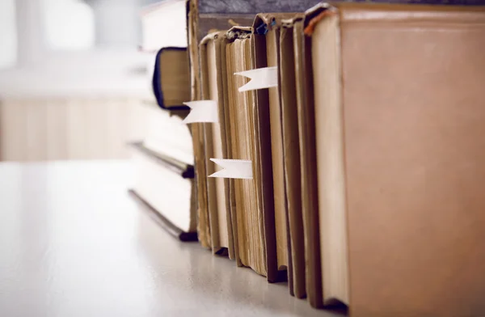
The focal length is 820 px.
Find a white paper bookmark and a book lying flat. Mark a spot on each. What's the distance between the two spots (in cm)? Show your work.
White paper bookmark: pixel (234, 168), depth ≈ 64.1 cm
Book lying flat: pixel (166, 189), depth ≈ 80.0 cm
Gap in the image plane ≈ 7.1 cm
Depth gap = 80.0 − 64.1 = 15.9 cm
Straight-line distance = √(gap in the image plane² + depth gap²) = √(7.1² + 15.9²) = 17.4 cm
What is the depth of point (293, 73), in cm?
56.9
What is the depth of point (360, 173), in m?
0.523
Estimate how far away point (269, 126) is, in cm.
60.8
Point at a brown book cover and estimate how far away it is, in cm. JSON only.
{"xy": [308, 159], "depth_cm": 55.1}
